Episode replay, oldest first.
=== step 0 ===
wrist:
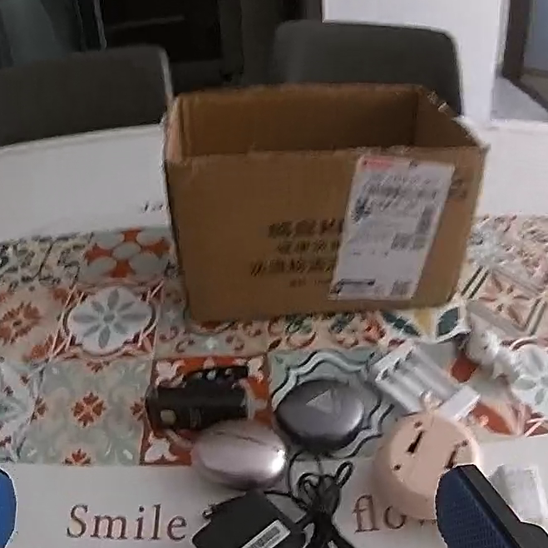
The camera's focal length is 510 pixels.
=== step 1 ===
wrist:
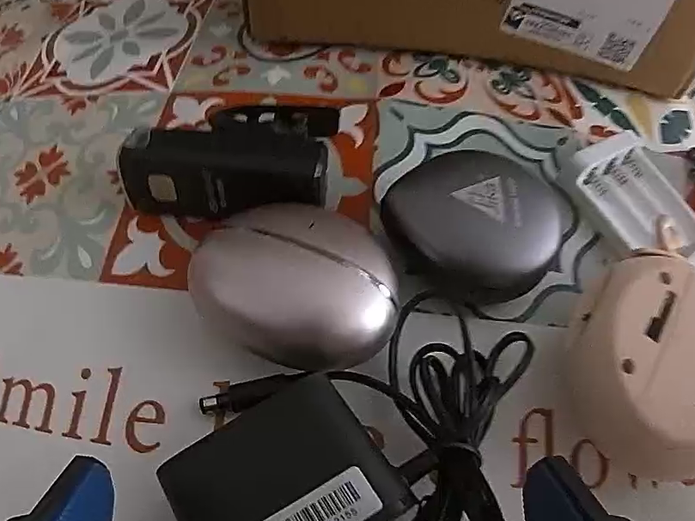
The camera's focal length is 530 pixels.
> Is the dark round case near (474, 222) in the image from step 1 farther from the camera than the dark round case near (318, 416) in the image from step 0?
No
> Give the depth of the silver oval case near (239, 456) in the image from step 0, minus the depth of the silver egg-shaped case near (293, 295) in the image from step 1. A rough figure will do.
172 millimeters
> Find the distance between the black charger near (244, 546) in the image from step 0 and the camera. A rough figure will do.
About 271 millimeters
